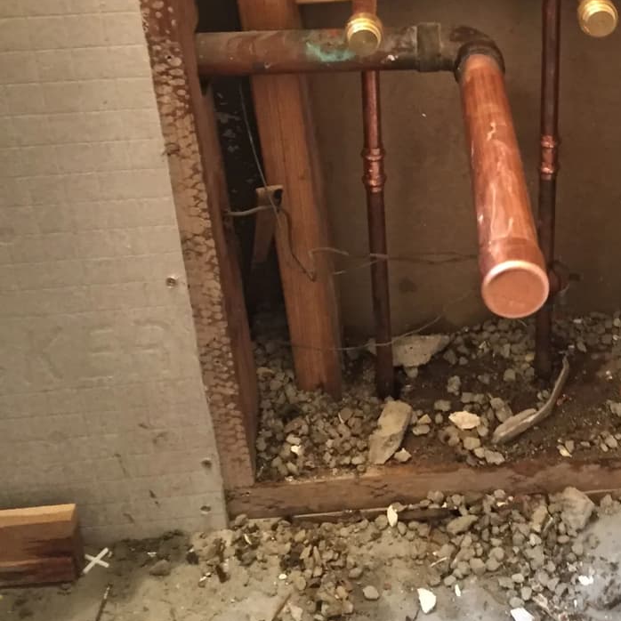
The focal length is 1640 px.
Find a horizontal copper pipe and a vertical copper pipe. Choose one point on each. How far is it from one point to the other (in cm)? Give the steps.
Horizontal copper pipe: at (334, 52), depth ≈ 136.1 cm
Vertical copper pipe: at (546, 145), depth ≈ 149.9 cm
Gap across the image ≈ 19.9 cm
Depth gap = 149.9 - 136.1 = 13.8 cm
Total distance = √(gap across the image² + depth gap²) = √(19.9² + 13.8²) = 24.2 cm
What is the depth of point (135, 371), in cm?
143.3
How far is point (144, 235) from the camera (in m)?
1.376
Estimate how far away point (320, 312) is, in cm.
154.5
